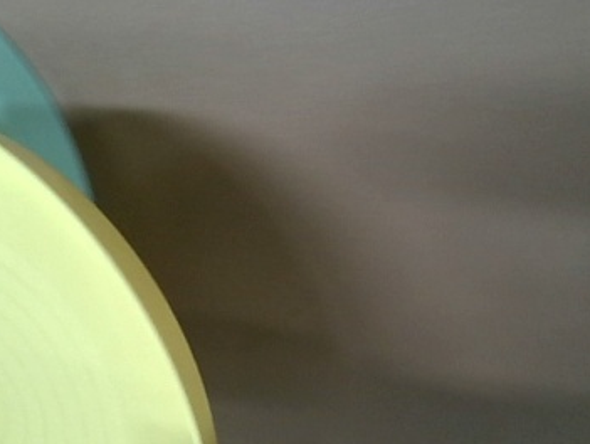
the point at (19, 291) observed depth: 17 centimetres.
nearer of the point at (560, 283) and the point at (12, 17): The point at (560, 283).
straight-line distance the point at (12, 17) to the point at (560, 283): 19 centimetres.
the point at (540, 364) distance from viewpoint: 19 centimetres.
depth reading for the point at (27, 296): 16 centimetres.
